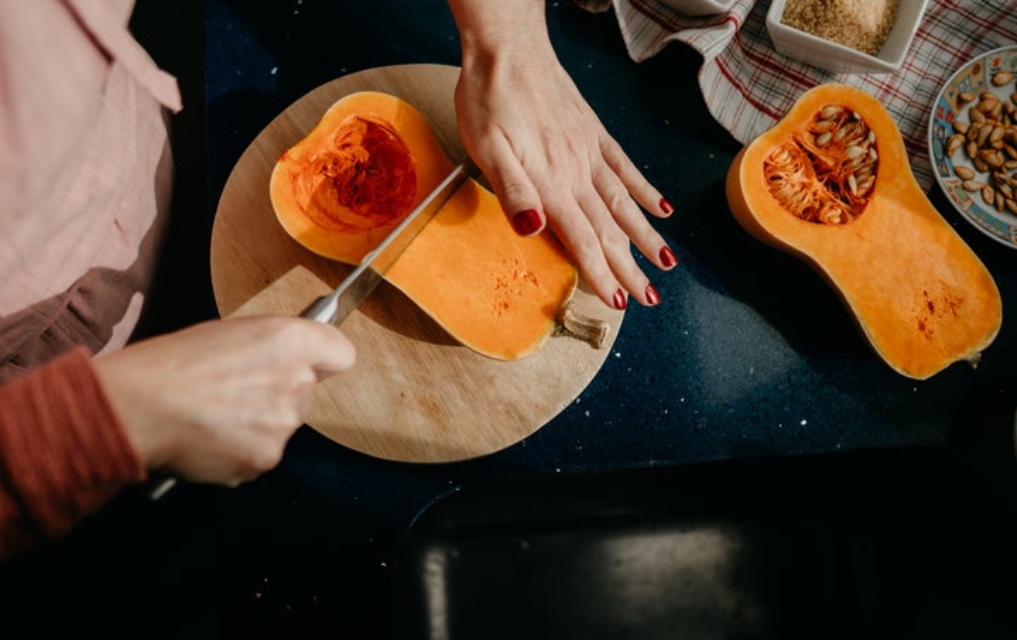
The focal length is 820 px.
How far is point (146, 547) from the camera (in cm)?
64.5
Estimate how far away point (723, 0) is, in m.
0.609
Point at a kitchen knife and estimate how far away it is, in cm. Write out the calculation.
Pixel: (363, 276)
Opposite edges: (149, 496), (468, 160)
Apparent span = √((468 - 149)² + (496 - 160)²) = 463 px
True span ≈ 29.7 cm
Distance = focal length × true span / apparent span = 820 × 29.7 / 463 = 52.6 cm
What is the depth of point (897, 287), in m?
0.608
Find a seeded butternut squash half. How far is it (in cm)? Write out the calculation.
Pixel: (448, 250)
Opposite edges: (304, 137), (598, 344)
Apparent span = √((598 - 304)² + (344 - 137)²) = 360 px
True span ≈ 24.7 cm
Distance = focal length × true span / apparent span = 820 × 24.7 / 360 = 56.3 cm
